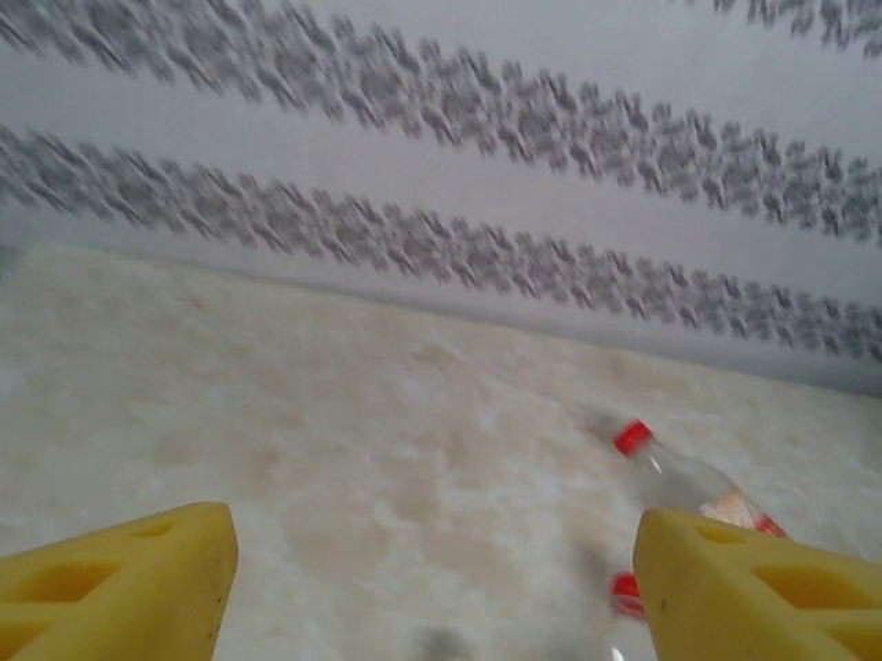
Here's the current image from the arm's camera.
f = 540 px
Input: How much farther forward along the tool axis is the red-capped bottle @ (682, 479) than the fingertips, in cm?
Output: About 28.2 cm, forward only.
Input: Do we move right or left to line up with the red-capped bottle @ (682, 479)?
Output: The answer is right.
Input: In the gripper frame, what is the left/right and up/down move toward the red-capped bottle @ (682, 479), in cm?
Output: It's 20.6 cm to the right and 23.3 cm down.
